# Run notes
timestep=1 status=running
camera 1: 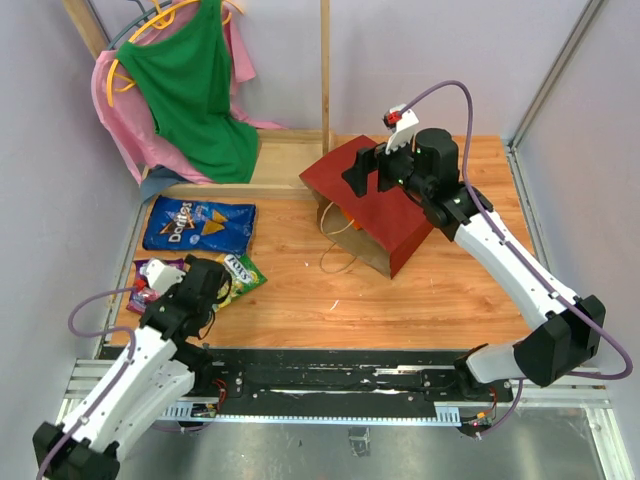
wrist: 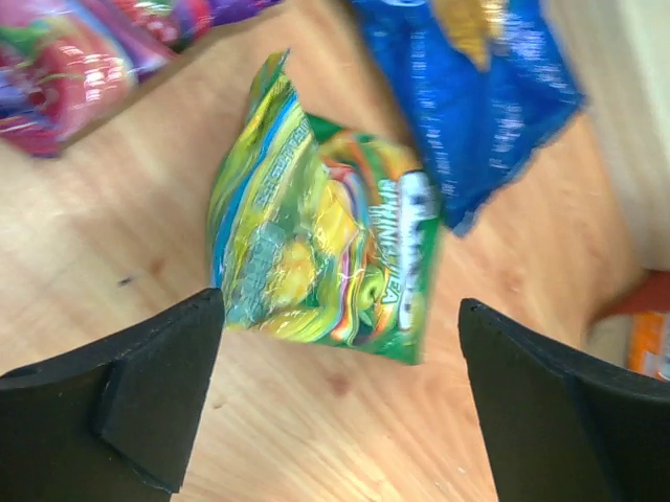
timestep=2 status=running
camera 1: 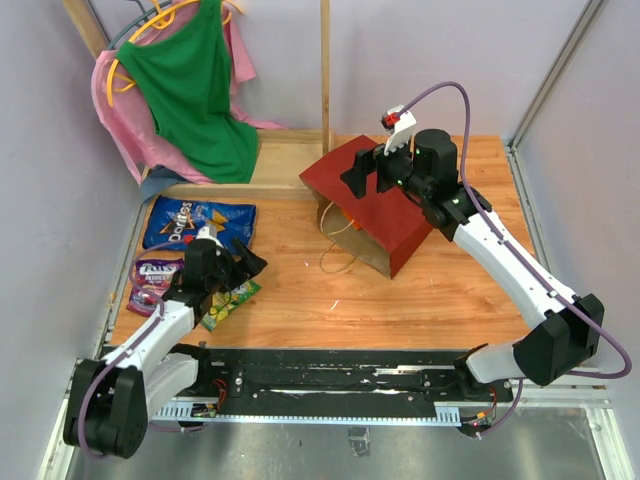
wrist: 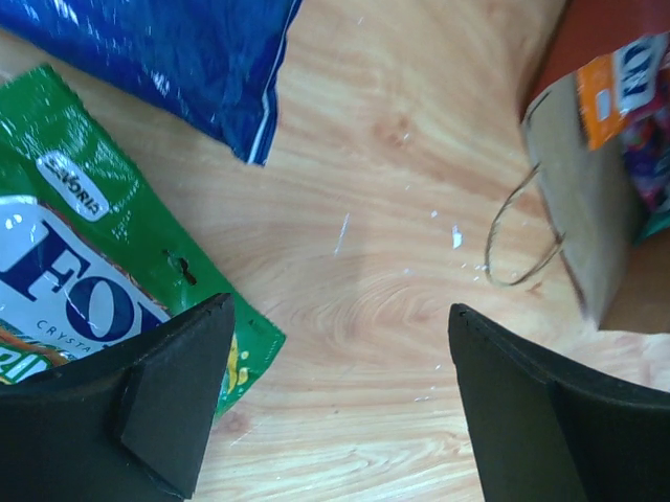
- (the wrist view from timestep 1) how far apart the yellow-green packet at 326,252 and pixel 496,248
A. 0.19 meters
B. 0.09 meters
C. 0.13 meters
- A. 0.19 meters
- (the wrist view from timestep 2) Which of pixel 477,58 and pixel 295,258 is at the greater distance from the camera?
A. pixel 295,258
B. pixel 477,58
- B. pixel 477,58
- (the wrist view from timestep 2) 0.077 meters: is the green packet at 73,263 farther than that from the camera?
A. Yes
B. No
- A. Yes
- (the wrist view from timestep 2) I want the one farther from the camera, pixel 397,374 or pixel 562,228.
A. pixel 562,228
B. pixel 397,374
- A. pixel 562,228
